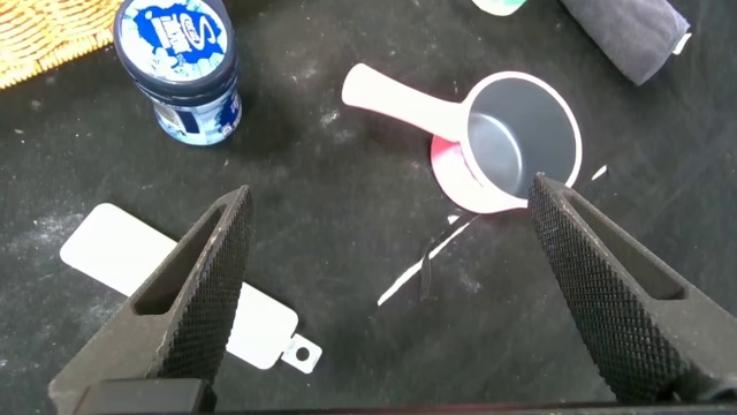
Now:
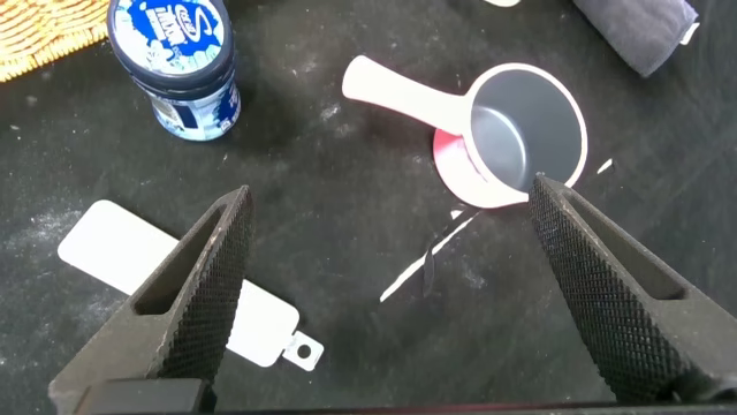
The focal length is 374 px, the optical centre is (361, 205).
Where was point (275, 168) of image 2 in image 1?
[275, 173]
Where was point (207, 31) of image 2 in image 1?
[211, 40]
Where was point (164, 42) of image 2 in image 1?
[168, 49]
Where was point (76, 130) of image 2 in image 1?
[79, 134]
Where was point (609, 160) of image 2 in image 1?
[604, 167]
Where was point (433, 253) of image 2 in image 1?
[430, 257]
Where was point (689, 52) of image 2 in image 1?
[682, 62]
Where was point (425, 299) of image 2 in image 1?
[422, 303]
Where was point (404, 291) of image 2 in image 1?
[401, 295]
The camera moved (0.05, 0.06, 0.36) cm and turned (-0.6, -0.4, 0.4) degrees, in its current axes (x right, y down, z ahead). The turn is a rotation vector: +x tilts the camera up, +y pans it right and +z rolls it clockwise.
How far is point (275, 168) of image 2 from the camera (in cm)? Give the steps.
Same point in image 1: (275, 173)
Lens distortion: small
With the camera's turn undone = (275, 173) rotated by (0.6, 0.4, -0.4) degrees = (277, 170)
Parallax in x = 277 - 275 = 2 px, too small to triangulate
Depth by eye: about 23.5 cm
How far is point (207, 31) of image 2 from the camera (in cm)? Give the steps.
Same point in image 1: (211, 40)
Lens distortion: small
With the camera's turn undone = (211, 40) rotated by (0.6, 0.4, -0.4) degrees = (212, 37)
Parallax in y = 37 - 31 = 6 px, too small to triangulate
Depth by eye: about 15.6 cm
